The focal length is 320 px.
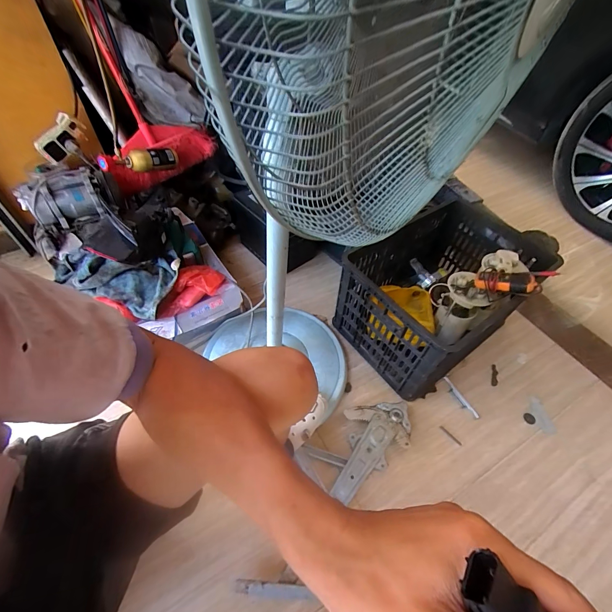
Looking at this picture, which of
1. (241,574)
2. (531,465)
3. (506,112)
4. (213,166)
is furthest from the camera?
(506,112)

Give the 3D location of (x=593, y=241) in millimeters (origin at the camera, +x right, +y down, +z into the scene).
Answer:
(1138, -254, 1246)

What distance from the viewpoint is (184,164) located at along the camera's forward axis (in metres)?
0.95

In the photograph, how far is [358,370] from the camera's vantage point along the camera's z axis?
2.818ft

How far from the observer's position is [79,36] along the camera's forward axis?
0.74 metres

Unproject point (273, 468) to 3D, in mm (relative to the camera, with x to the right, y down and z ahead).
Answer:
(-21, 104, 203)

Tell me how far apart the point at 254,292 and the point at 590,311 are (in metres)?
1.09

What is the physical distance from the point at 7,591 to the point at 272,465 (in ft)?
1.02

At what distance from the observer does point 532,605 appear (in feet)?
0.43

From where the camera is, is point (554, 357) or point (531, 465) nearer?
point (531, 465)

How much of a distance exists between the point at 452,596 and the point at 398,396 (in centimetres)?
68.6

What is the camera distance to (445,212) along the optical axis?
0.90 metres

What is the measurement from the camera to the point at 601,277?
1.12 metres

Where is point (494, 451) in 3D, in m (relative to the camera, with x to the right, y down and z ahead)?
(0.441, 0.342, 0.740)

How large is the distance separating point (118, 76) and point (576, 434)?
1.39 m

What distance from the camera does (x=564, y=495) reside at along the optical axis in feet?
2.26

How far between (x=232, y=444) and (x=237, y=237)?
960 millimetres

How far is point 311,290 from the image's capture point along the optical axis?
40.11 inches

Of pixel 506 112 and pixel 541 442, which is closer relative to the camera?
pixel 541 442

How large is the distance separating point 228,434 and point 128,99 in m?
0.87

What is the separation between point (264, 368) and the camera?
0.32m

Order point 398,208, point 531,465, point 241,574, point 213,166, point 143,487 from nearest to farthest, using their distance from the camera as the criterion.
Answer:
point 143,487
point 398,208
point 241,574
point 531,465
point 213,166

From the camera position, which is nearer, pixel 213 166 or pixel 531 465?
pixel 531 465
